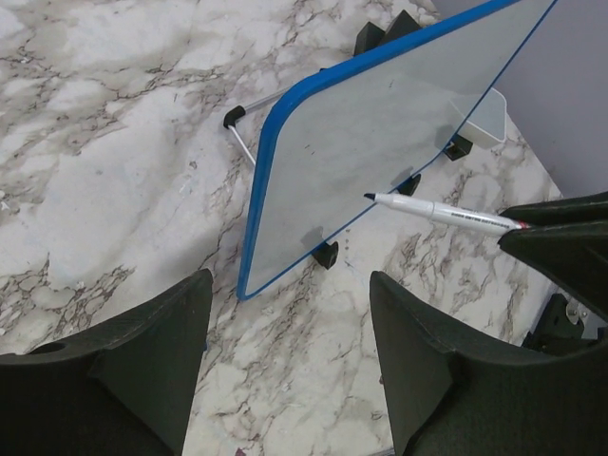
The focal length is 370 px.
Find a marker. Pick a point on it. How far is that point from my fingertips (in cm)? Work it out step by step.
Where the fingertips would meet: pixel (290, 280), depth ≈ 14.9 cm
Marker: pixel (495, 225), depth ≈ 18.4 cm
Ahead = object depth - fingertip depth = 18.4 - 14.9 = 3.5 cm
Right of the fingertips ≈ 10.0 cm
Down from the fingertips ≈ -2.2 cm
Straight-line distance = √(ahead² + right² + down²) = √(3.5² + 10.0² + (-2.2)²) = 10.8 cm
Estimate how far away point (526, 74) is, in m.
0.56
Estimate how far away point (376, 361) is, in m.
0.37
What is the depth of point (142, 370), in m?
0.09
